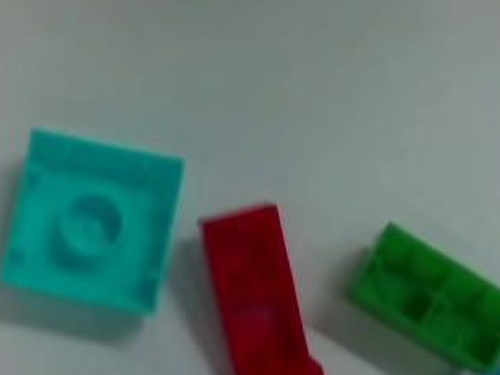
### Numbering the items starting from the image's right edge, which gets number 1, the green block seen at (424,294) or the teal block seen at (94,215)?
The green block

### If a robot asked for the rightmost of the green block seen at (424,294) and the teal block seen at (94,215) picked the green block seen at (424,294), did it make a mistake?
No

